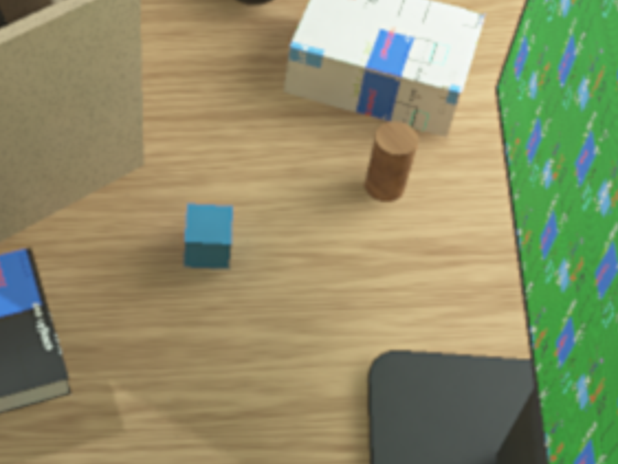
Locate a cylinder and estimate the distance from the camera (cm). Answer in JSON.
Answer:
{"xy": [390, 161], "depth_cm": 93.8}

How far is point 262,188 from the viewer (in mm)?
978

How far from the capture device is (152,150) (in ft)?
3.246

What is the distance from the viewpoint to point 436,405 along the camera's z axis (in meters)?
0.865

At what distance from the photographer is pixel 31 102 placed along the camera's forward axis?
2.678ft

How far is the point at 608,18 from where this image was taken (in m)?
0.627

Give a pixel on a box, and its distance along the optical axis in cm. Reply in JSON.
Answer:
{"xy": [383, 53], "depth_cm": 100.0}

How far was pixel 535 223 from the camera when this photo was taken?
742 mm

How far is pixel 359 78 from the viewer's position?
39.45 inches
